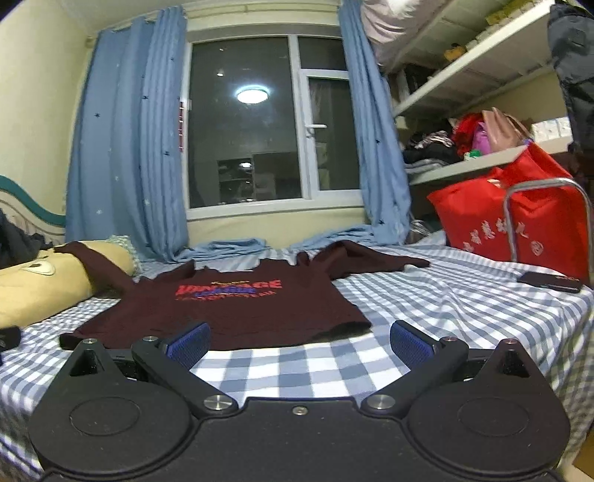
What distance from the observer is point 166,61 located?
4.445 feet

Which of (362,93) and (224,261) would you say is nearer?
(224,261)

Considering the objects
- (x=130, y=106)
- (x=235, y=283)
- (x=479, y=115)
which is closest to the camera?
(x=235, y=283)

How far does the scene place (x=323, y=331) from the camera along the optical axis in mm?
353

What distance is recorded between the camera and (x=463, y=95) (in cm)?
120.4

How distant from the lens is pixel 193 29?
1495 mm

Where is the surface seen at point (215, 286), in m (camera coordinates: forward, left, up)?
(0.739, 0.237, -0.085)

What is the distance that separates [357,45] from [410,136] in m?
0.764

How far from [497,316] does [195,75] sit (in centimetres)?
226.2

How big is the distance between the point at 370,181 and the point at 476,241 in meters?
0.915

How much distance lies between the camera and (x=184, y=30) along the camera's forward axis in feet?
4.668

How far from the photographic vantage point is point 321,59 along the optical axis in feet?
5.879

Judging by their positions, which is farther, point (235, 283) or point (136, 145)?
point (136, 145)

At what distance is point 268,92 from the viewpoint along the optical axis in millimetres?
1771

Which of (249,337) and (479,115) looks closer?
(249,337)

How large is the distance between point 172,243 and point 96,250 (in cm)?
62.8

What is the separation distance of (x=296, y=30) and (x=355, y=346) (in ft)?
7.785

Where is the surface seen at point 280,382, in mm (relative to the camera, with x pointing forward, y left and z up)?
(262, 21, -128)

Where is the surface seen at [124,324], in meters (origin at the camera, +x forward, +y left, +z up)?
(0.420, 0.319, -0.125)

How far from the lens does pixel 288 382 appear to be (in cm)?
26.1

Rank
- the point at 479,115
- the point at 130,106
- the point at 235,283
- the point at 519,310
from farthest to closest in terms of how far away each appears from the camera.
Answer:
the point at 130,106 → the point at 479,115 → the point at 235,283 → the point at 519,310

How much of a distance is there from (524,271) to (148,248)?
1.795m

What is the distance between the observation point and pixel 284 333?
1.249ft
